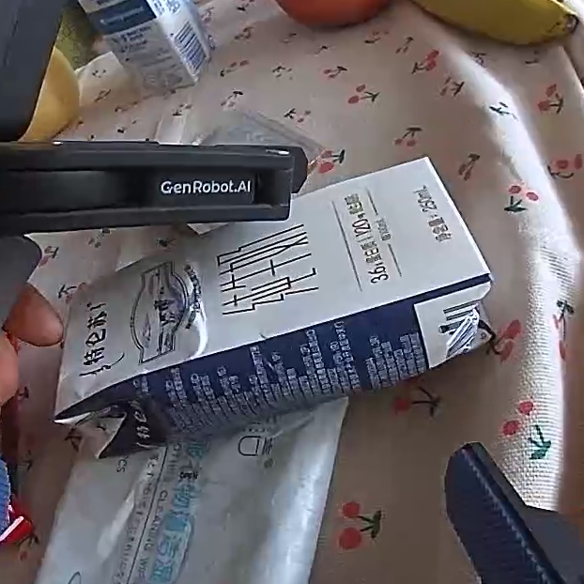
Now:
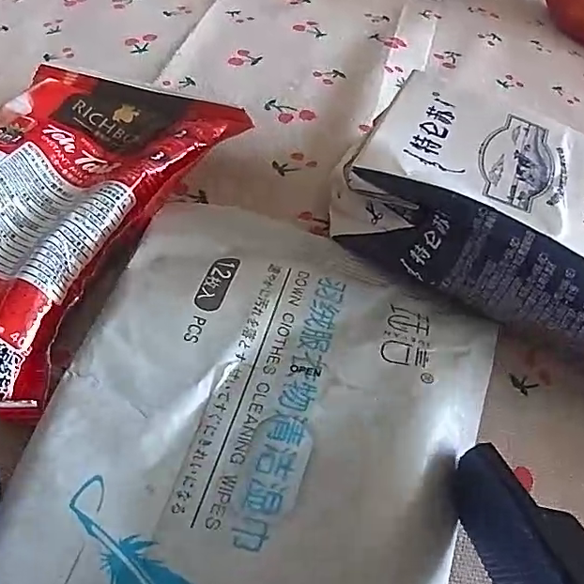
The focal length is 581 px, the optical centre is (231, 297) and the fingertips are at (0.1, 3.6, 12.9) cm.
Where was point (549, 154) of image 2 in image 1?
[180, 280]
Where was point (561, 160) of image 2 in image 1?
[191, 275]
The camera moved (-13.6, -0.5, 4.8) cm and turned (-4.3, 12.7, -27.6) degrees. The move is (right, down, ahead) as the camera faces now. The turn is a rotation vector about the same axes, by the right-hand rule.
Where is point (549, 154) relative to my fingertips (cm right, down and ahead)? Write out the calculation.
Same point in image 1: (180, 280)
Lens distortion: too large to triangulate
Depth ≈ 13.6 cm
Right of the camera ≈ 8.6 cm
Down from the camera ≈ -3.8 cm
From the fingertips = (right, down, depth) − fingertips = (8.6, -3.8, 13.6) − (0.1, 3.6, 12.9) = (8.5, -7.4, 0.7) cm
Would closing now pinch that exact spot? no
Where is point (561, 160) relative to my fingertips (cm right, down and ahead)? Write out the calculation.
Same point in image 1: (191, 275)
Lens distortion: too large to triangulate
Depth ≈ 13.5 cm
Right of the camera ≈ 8.9 cm
Down from the camera ≈ -3.7 cm
From the fingertips = (right, down, depth) − fingertips = (8.9, -3.7, 13.5) − (0.1, 3.6, 12.9) = (8.8, -7.3, 0.6) cm
Would closing now pinch that exact spot? no
